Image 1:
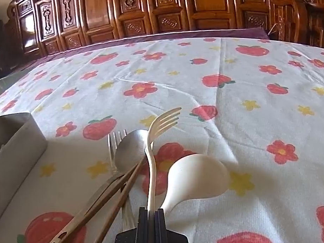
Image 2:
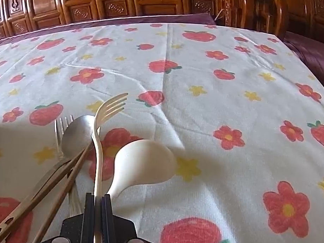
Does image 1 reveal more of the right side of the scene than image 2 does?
No

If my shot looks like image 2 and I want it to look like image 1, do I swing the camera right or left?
Left

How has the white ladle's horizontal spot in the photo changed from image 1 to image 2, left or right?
Left

